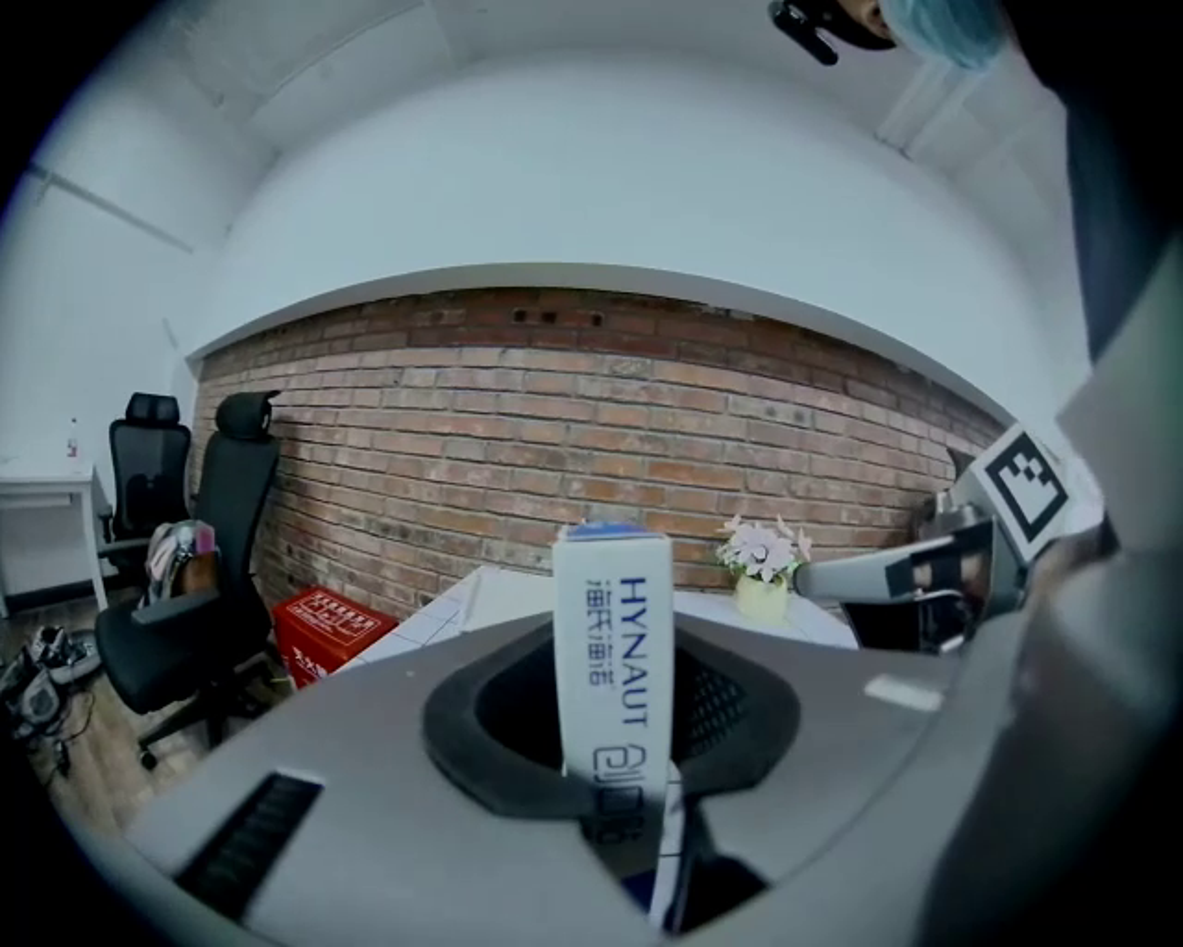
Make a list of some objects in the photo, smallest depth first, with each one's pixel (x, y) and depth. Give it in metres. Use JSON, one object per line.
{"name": "white desk", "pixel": [492, 594], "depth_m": 0.359}
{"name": "flower pot", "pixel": [756, 600], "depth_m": 0.483}

